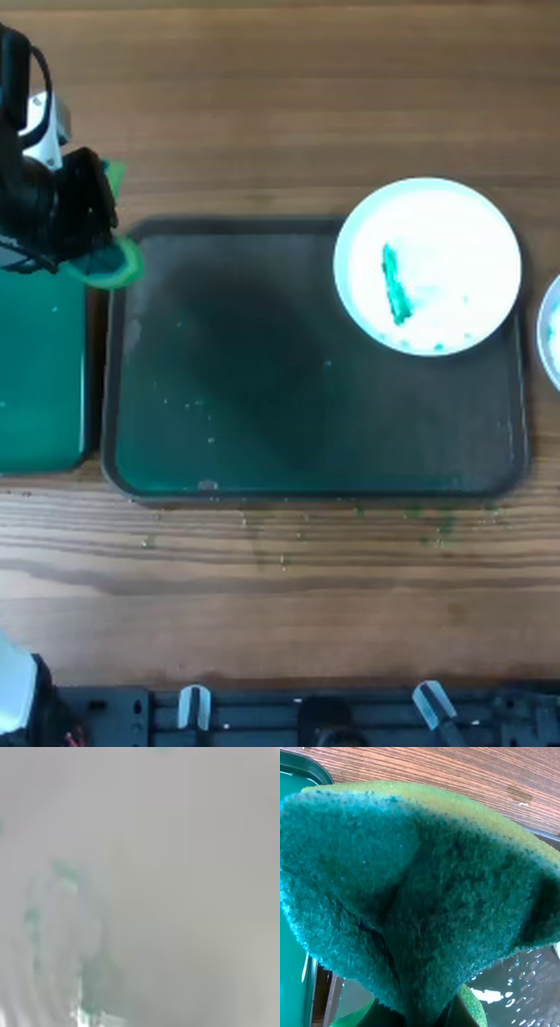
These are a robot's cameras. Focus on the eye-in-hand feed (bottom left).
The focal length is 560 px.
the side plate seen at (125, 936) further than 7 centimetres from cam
yes
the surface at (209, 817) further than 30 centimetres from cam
no
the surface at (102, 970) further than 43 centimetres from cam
no
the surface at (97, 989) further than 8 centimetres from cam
yes
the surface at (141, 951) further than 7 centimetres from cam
yes
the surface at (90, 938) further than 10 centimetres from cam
yes
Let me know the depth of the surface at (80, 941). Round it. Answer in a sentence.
The camera is 18 centimetres from the surface at (80, 941).
